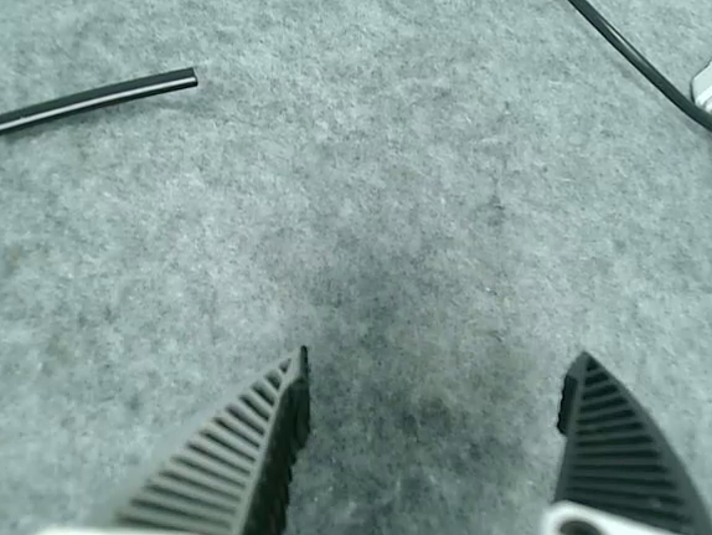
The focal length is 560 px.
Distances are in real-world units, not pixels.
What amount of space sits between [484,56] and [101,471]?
198 mm

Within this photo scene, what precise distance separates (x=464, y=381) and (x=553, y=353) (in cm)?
3.7

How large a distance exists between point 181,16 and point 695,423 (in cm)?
22.3

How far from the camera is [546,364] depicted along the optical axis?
0.184m

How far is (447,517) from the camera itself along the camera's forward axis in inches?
6.10

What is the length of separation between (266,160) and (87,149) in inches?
1.93

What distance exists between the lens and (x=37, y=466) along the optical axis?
125 mm

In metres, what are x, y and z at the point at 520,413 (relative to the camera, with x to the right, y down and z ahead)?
(0.051, 0.046, 0.174)

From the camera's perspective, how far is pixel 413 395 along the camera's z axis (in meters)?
0.163

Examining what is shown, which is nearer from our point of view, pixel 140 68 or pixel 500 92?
pixel 140 68

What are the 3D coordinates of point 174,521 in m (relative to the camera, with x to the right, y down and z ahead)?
(-0.024, 0.034, 0.075)

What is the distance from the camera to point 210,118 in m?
0.171

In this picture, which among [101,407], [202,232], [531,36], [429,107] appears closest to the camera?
[101,407]

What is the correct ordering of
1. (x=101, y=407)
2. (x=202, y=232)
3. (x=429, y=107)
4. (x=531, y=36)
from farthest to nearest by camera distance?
(x=531, y=36) → (x=429, y=107) → (x=202, y=232) → (x=101, y=407)

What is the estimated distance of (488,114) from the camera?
8.51 inches

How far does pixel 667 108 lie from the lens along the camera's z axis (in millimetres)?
261

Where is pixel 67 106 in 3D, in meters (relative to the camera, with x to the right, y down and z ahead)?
(-0.076, -0.042, 0.149)

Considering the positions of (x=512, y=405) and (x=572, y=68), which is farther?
(x=572, y=68)

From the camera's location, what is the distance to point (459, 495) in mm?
158

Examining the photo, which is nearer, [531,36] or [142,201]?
[142,201]

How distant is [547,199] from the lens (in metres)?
0.211

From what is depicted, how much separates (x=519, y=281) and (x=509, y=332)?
0.064 feet

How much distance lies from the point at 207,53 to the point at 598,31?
18.6 cm
